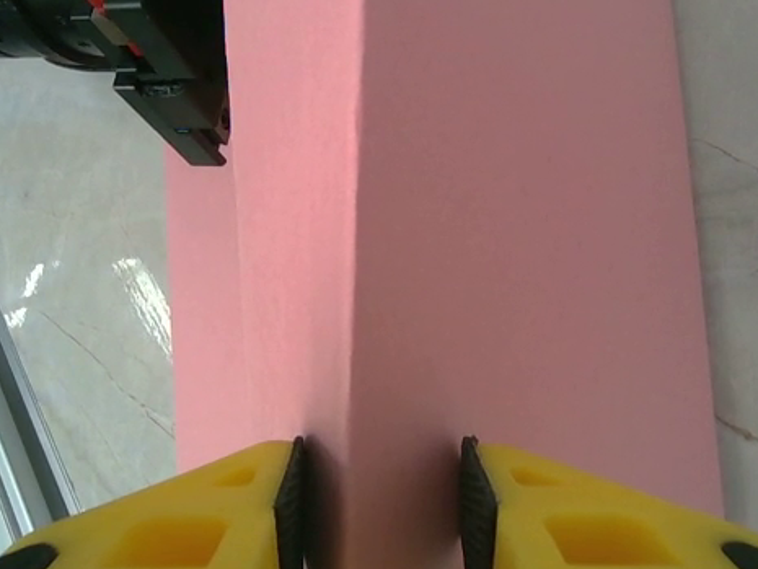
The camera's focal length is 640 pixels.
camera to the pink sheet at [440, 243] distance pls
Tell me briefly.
Close to 9.3 cm.
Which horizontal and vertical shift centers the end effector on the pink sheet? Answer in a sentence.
Go 0.8 cm to the right and 3.1 cm up.
